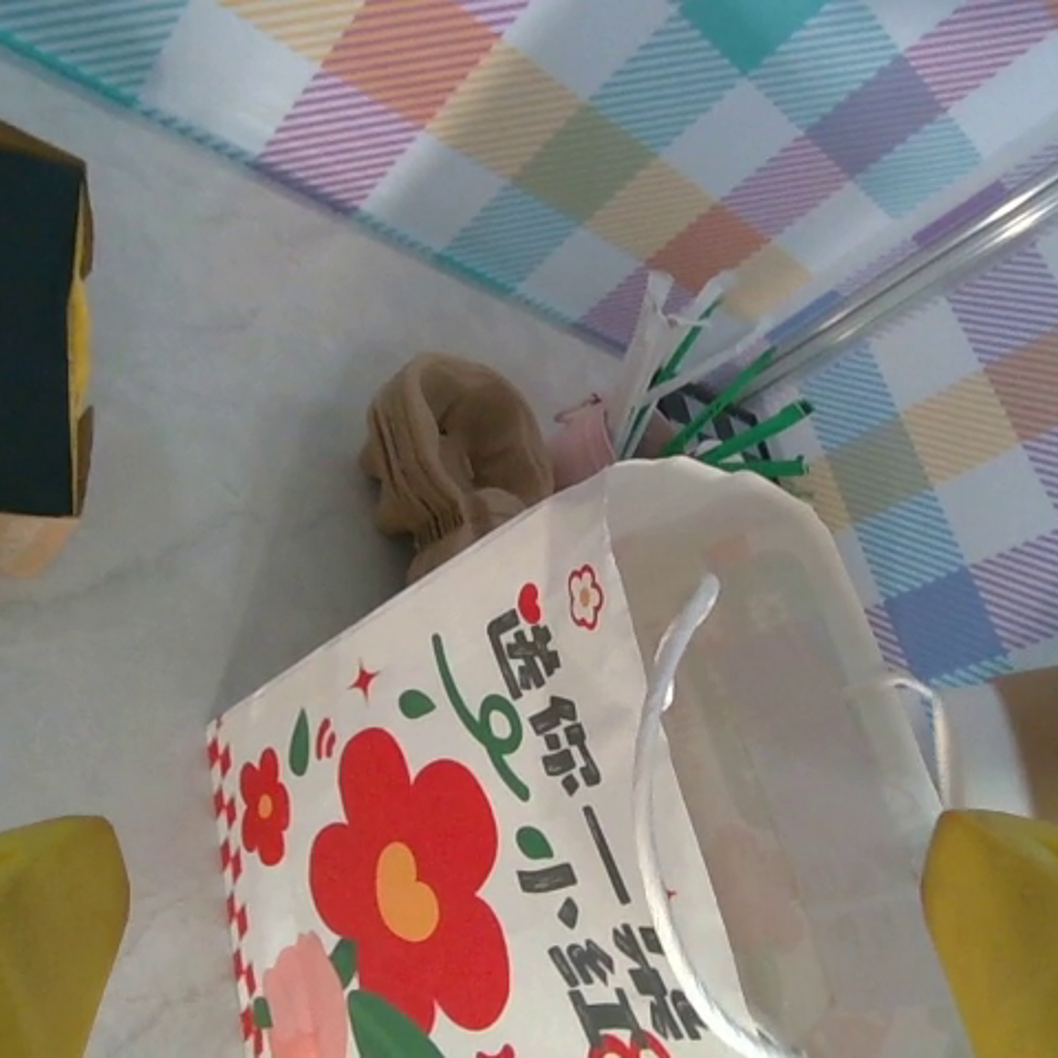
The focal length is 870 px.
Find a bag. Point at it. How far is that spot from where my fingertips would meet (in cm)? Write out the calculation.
Where the fingertips would meet: at (521, 859), depth: about 9.3 cm
Bag: at (446, 891), depth: about 27.8 cm
Forward = object depth - fingertip depth = 27.8 - 9.3 = 18.5 cm
Right of the fingertips: about -2.3 cm
Down from the fingertips: about 8.1 cm
Distance = sqrt(forward^2 + right^2 + down^2) = sqrt(18.5^2 + (-2.3)^2 + 8.1^2) = 20.3 cm
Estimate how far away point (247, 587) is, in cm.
45.7
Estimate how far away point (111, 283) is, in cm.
48.1
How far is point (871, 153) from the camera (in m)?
0.749
